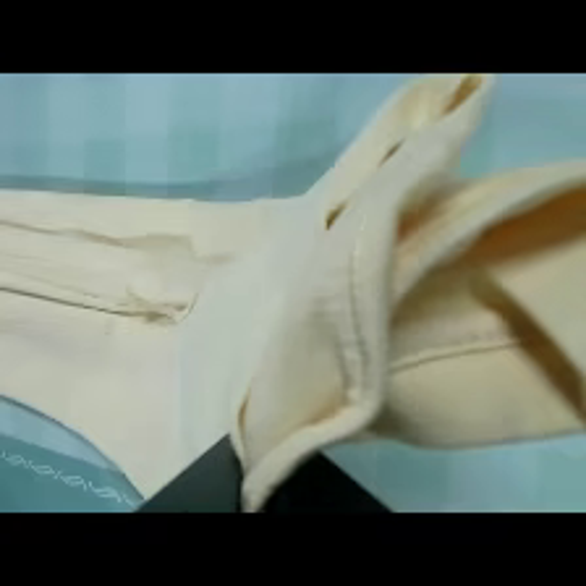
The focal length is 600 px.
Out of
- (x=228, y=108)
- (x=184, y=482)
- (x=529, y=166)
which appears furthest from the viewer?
(x=228, y=108)

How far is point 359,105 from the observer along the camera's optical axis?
0.31 meters

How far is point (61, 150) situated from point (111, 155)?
0.05 metres

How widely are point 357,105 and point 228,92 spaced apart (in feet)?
0.28

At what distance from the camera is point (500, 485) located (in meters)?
0.29

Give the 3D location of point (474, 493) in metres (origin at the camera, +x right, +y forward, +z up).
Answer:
(0.110, 0.298, -0.083)

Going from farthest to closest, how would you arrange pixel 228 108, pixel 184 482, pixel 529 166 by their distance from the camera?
pixel 228 108 → pixel 529 166 → pixel 184 482

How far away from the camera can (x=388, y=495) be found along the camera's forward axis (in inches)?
12.70

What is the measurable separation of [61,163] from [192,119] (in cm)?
12.3

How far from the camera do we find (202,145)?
1.207 ft

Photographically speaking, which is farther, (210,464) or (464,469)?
(464,469)

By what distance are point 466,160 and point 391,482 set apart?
16.9 centimetres

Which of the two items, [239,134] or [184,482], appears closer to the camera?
[184,482]

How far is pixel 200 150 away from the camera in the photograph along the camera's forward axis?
0.37 metres

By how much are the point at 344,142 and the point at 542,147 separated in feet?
0.32

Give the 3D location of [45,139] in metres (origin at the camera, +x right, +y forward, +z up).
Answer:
(-0.156, 0.449, 0.140)

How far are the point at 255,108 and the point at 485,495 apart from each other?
24.4cm

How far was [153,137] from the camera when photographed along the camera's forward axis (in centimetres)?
39.1

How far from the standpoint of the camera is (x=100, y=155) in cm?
41.8

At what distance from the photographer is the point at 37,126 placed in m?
0.45

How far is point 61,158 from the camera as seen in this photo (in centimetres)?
43.9

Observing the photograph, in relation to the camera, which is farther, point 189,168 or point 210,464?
point 189,168

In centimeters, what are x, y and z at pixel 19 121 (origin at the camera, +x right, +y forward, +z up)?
(-18.1, 46.4, 15.8)
